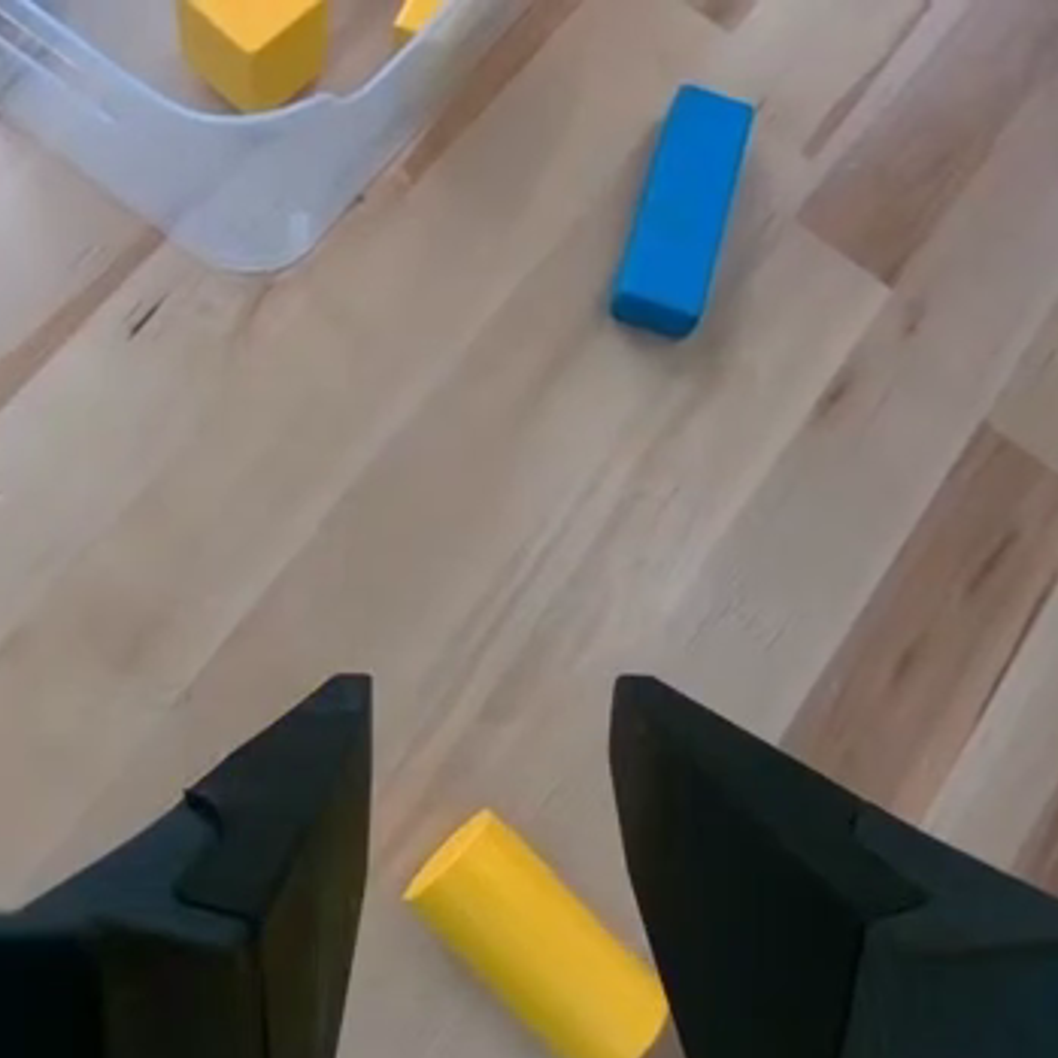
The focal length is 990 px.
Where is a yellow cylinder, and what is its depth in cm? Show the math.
Position in the image: (538, 947)
Opposite edges: (497, 996), (586, 905)
Apparent size = √((586 - 497)² + (996 - 905)²) = 127 px
Actual size ≈ 2.9 cm
Distance from the camera = focal length × actual size / apparent size = 990 × 2.9 / 127 = 22.6 cm
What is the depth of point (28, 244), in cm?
27.6
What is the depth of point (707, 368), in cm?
28.8
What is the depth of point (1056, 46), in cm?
32.9
